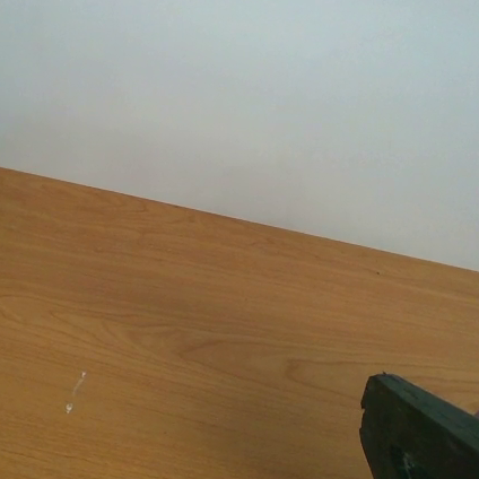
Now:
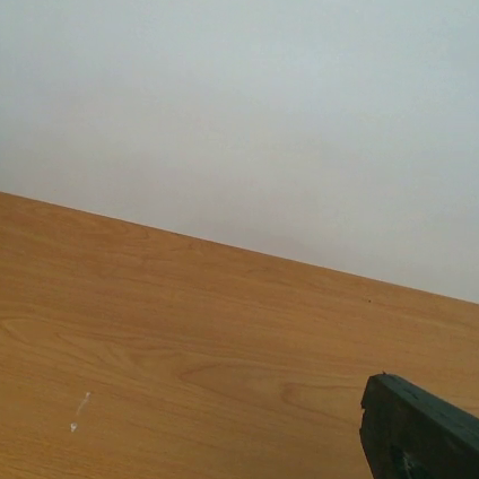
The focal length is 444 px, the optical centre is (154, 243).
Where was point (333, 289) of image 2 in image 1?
[339, 262]
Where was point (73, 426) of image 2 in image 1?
[69, 407]
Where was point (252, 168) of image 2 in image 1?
[254, 135]
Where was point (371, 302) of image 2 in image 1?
[378, 274]
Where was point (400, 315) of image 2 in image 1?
[409, 288]
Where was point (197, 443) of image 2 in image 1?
[197, 423]
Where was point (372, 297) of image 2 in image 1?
[380, 269]
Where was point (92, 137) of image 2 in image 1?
[83, 104]
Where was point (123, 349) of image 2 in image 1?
[120, 327]
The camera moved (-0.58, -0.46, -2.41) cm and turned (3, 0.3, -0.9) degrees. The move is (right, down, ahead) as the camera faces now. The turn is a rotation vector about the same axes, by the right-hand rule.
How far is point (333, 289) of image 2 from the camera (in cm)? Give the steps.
Match in image 1: (339, 262)
Lens distortion: small
Corrected for the turn = (339, 262) rotated by (-3, -0.3, 0.9) degrees = (336, 288)
Parallax in x = 336 - 333 = 3 px, too small to triangulate
Estimated depth ~ 56.3 cm
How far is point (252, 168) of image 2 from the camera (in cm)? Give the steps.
Match in image 1: (254, 135)
Lens distortion: small
Corrected for the turn = (254, 135) rotated by (-3, -0.3, 0.9) degrees = (252, 161)
Parallax in y = 161 - 168 = -7 px, too small to triangulate
Estimated depth ~ 51.5 cm
